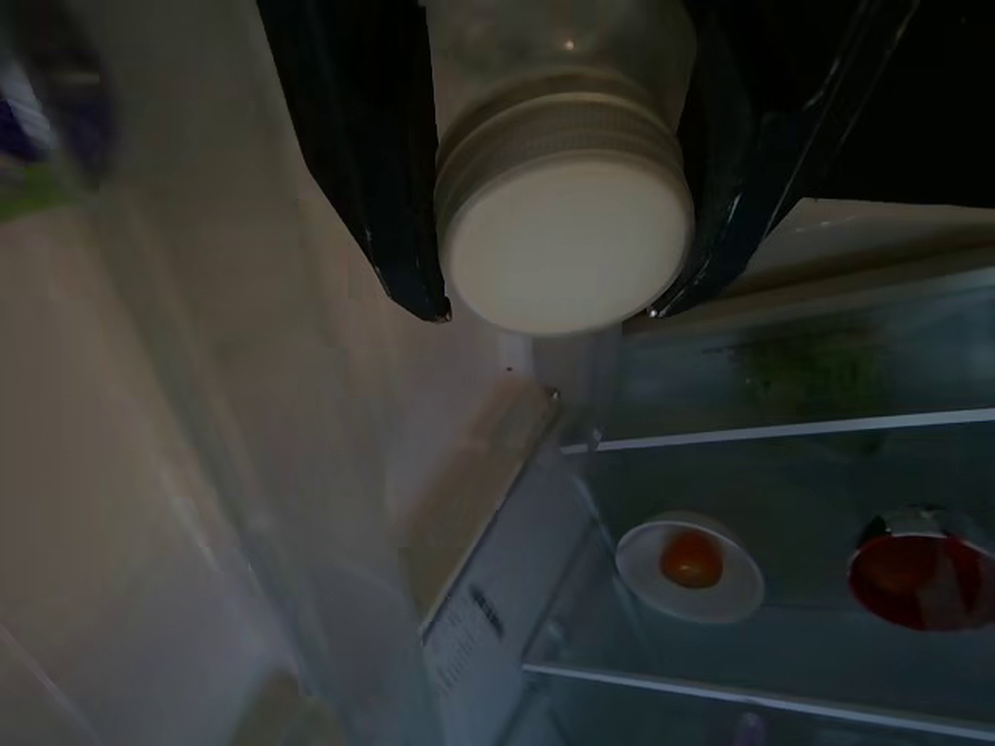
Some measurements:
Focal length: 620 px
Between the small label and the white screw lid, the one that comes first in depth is the white screw lid.
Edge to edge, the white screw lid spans 32 mm.
